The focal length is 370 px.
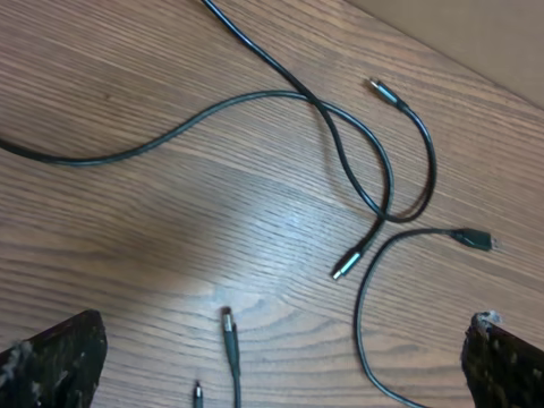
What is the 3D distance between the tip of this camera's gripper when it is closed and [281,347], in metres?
0.209

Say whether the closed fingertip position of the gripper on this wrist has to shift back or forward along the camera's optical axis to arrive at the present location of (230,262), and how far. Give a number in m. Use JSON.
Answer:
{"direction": "forward", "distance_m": 0.185}

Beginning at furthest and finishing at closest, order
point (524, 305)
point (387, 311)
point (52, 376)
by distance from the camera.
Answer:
1. point (524, 305)
2. point (387, 311)
3. point (52, 376)

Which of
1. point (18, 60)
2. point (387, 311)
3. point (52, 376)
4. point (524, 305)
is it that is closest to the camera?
point (52, 376)

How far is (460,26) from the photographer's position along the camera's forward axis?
29.2cm

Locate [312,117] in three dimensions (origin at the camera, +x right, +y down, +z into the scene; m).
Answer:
(0.033, -0.070, 0.297)

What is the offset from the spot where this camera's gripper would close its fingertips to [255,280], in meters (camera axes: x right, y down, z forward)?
(-0.016, 0.025, 0.189)

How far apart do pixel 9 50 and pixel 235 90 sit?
0.150 m

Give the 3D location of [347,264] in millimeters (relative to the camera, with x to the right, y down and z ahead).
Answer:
(61, 49, 294)

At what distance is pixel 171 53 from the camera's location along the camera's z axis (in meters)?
0.273

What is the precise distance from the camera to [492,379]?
3.17 inches

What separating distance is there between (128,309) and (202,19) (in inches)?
8.64

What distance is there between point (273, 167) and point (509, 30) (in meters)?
0.213

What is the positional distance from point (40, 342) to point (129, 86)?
0.228 metres

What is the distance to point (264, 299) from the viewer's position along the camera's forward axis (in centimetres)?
28.6

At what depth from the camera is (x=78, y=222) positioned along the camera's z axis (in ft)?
0.846

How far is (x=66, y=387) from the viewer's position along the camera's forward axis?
83mm

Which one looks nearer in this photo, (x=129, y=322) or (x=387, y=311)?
(x=129, y=322)

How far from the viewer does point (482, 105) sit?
335 mm

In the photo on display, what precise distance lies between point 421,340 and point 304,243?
0.140 metres

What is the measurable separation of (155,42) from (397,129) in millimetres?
205

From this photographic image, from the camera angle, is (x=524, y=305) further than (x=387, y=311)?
Yes

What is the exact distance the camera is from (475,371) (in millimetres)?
88

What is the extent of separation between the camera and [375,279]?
307 millimetres

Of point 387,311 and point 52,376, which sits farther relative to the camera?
point 387,311

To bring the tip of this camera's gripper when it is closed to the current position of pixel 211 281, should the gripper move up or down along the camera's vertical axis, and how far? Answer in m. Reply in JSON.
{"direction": "down", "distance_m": 0.024}

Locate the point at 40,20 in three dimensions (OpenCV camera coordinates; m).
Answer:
(-0.156, -0.124, 0.254)
